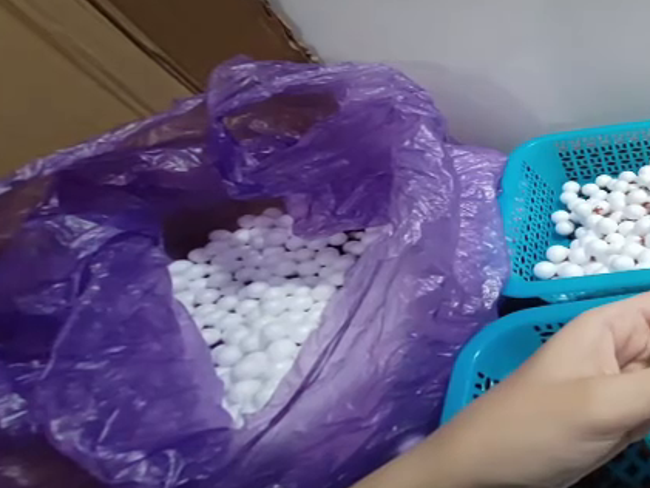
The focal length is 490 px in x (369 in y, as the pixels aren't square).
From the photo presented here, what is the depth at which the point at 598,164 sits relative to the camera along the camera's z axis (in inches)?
15.11

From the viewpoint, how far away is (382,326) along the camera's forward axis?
0.822 feet

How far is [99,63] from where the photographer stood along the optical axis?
1.699 feet

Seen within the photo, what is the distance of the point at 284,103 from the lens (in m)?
0.473

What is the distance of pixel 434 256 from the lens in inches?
9.79

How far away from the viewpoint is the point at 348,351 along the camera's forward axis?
25.4cm

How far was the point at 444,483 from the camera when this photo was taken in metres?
0.169

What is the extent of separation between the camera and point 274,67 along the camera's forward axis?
1.312 ft
